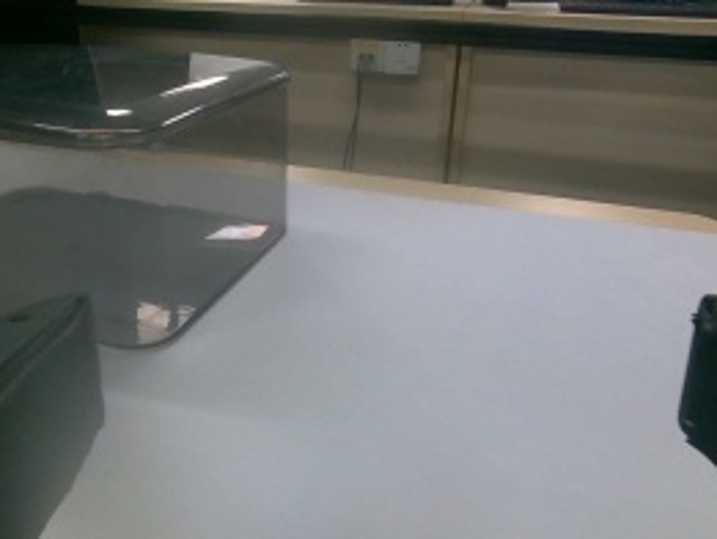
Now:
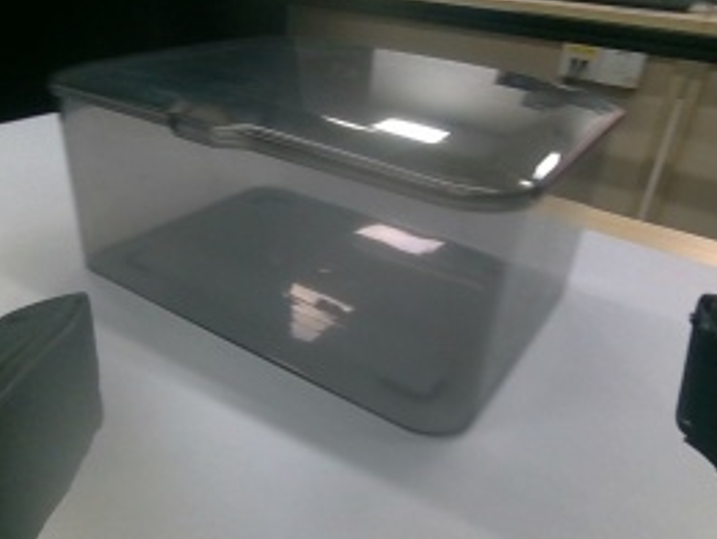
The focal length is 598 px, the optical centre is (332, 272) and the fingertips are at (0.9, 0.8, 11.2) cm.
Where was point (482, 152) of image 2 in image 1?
[129, 105]
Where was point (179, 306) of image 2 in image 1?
out of view
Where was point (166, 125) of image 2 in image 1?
out of view
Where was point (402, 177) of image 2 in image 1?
[46, 132]
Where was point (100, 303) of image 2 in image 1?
out of view
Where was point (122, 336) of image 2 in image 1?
out of view
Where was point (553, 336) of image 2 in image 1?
[269, 265]
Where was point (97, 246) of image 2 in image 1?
out of view
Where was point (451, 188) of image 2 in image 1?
[81, 133]
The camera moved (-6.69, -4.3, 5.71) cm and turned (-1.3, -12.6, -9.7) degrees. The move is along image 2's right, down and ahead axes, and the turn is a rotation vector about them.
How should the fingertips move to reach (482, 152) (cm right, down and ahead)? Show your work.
In image 1: (129, 105)
Lens distortion: small
Without the rotation = (129, 105) rotated by (1.3, 12.6, 9.7) degrees = (297, 78)
Parallax in x = 297 - 482 = -185 px
Pixels from centre = 297 - 332 = -35 px
Depth = (focal length × move right - pixels from centre × move ahead) / parallax = (598 × (-6.69) - (-35) × 5.71) / (-185) = (-4000.62 - (-199.85)) / (-185) = -3800.77 / (-185) = 20.5 cm
Right of the camera = (x - centre x) × depth / focal length = (482 - 332) × 20.5 / 598 = 5.1 cm
Down from the camera = (y - centre y) × depth / focal length = (152 - 272) × 20.5 / 598 = -4.1 cm
Offset = (right, down, depth) - fingertips = (5.1, -4.1, 20.5) - (0.9, 0.8, 11.2) = (4.2, -4.9, 9.3) cm
Would the fingertips close on that exact spot? no
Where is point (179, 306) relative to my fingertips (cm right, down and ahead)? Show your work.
In image 1: out of view, so can't triangulate
Depth ≈ 28.3 cm
Right of the camera = (x - centre x) × depth / focal length = (179 - 332) × 28.3 / 598 = -7.2 cm
Down from the camera = (y - centre y) × depth / focal length = (306 - 272) × 28.3 / 598 = 1.6 cm
Offset = (right, down, depth) - fingertips = (-7.2, 1.6, 28.3) - (0.9, 0.8, 11.2) = (-8.1, 0.8, 17.1) cm
Would the fingertips close on that exact spot? no
